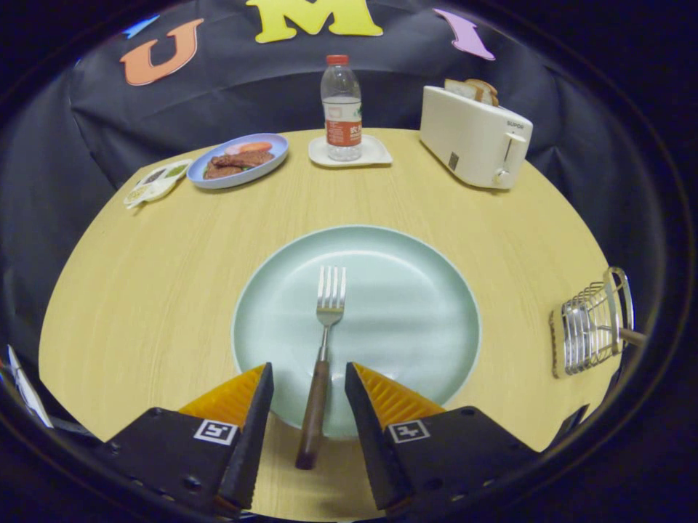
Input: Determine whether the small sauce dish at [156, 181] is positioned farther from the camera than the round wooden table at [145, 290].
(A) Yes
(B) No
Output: (A) Yes
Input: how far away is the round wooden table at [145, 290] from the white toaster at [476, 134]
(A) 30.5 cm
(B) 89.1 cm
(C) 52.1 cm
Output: (C) 52.1 cm
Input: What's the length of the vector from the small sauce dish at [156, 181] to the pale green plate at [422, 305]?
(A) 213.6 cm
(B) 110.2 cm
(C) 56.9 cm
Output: (C) 56.9 cm
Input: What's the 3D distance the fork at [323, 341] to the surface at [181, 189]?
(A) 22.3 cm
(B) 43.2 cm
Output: (B) 43.2 cm
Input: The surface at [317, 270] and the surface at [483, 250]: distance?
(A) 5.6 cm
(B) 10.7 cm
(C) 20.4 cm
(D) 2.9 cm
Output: (C) 20.4 cm
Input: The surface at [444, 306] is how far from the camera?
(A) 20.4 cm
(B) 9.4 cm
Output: (A) 20.4 cm
